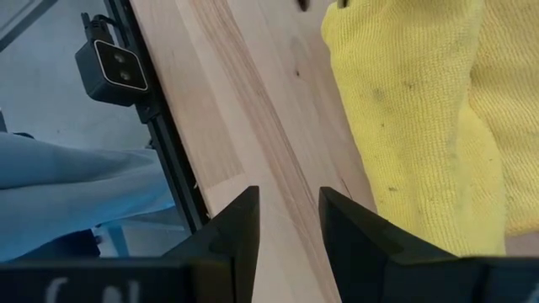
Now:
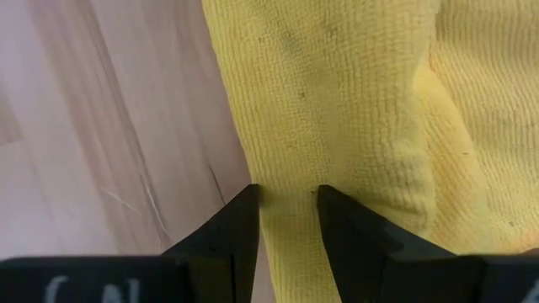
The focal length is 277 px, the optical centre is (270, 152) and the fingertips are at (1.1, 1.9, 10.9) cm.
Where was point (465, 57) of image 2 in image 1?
[497, 94]
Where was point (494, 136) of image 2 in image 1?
[527, 143]
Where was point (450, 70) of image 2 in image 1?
[487, 103]
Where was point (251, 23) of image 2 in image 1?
[355, 87]
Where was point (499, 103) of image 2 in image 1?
[527, 122]
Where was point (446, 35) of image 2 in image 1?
[481, 83]
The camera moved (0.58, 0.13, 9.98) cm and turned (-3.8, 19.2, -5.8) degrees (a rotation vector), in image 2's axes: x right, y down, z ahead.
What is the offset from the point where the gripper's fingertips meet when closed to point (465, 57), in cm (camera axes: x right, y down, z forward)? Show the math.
Match in image 1: (497, 94)
Lens distortion: small
Without the rotation = (497, 94) rotated by (3.8, -19.2, 5.8) degrees = (378, 102)
Disparity in x = 378 - 465 = -87 px
Pixels from centre = 378 - 270 = 108 px
Depth = (focal length × move right - pixels from centre × move ahead) / disparity = (277 × 0.58 - 108 × 9.98) / (-87) = (160.66 - 1077.84) / (-87) = -917.18 / (-87) = 10.5 cm
Right of the camera ≈ 7.5 cm
Down from the camera ≈ -3.7 cm
From the fingertips = (right, down, depth) - fingertips = (7.5, -3.7, 10.5) - (1.1, 1.9, 10.9) = (6.4, -5.6, -0.4) cm
Would the fingertips close on that exact spot? no
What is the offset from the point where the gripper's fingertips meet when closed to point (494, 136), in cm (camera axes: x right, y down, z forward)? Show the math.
Match in image 1: (527, 143)
Lens distortion: small
Without the rotation = (527, 143) rotated by (3.8, -19.2, 5.8) degrees = (392, 145)
Disparity in x = 392 - 494 = -102 px
Pixels from centre = 392 - 270 = 122 px
Depth = (focal length × move right - pixels from centre × move ahead) / disparity = (277 × 0.58 - 122 × 9.98) / (-102) = (160.66 - 1217.56) / (-102) = -1056.9 / (-102) = 10.4 cm
Right of the camera ≈ 8.6 cm
Down from the camera ≈ -0.6 cm
From the fingertips = (right, down, depth) - fingertips = (8.6, -0.6, 10.4) - (1.1, 1.9, 10.9) = (7.5, -2.5, -0.5) cm
Would the fingertips close on that exact spot? no
